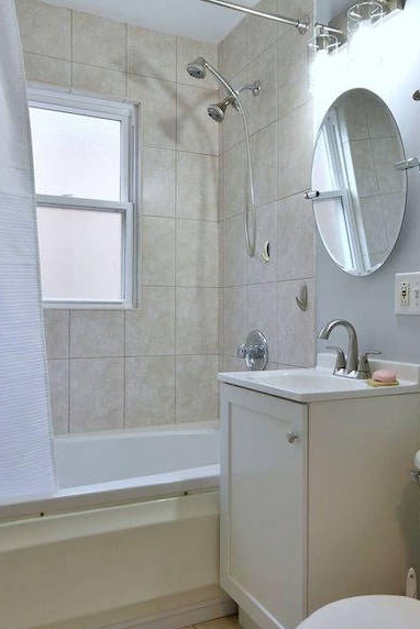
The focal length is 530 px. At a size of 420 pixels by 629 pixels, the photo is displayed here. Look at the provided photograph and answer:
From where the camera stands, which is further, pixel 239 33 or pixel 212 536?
pixel 239 33

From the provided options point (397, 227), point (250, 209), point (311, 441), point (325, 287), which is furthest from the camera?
point (250, 209)

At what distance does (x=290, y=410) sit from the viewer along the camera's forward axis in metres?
1.37

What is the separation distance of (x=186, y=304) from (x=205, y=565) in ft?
4.49

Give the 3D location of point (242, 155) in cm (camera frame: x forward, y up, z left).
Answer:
(262, 79, -16)

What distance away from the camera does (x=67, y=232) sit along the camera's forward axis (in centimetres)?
262

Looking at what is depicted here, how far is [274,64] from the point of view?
235 centimetres

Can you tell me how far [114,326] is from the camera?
8.59ft

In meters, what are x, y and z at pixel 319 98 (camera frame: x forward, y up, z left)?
(2.04, 0.83, -0.42)

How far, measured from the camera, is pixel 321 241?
2007mm

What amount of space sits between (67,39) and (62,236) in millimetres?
937

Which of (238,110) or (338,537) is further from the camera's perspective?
(238,110)

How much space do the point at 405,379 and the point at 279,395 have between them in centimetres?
42

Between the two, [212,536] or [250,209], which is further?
[250,209]

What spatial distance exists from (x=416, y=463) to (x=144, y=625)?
1.02 m

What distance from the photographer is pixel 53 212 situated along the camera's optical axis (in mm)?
2597

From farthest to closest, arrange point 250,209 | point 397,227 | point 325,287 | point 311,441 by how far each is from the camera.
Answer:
point 250,209 > point 325,287 > point 397,227 > point 311,441

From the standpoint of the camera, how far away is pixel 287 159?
7.39ft

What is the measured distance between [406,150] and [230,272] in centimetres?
127

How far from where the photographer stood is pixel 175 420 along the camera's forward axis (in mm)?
2760

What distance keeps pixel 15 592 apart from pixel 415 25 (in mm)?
2002

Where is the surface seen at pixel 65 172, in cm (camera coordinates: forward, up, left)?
(264, 71, 72)

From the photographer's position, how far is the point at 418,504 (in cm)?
150
